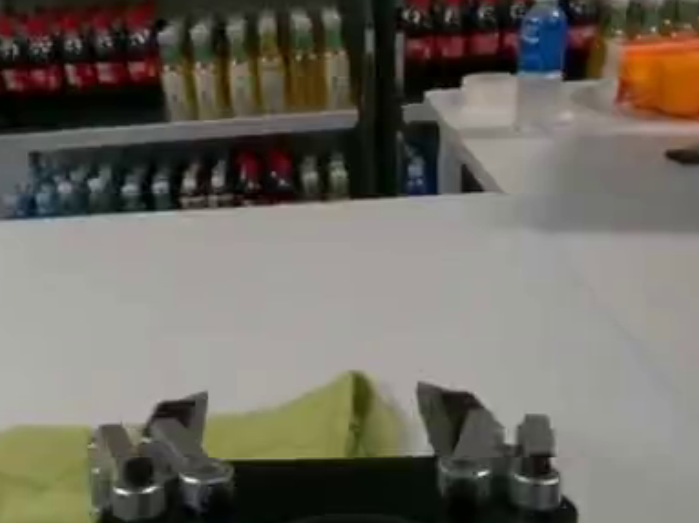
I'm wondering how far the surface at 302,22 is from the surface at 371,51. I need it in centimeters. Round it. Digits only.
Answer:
19
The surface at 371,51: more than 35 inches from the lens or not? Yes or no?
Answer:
yes
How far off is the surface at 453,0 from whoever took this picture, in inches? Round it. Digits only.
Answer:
52
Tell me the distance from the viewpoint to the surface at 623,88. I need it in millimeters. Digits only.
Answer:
1045
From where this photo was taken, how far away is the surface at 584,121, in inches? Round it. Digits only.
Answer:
38
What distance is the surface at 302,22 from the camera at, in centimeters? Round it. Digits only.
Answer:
128
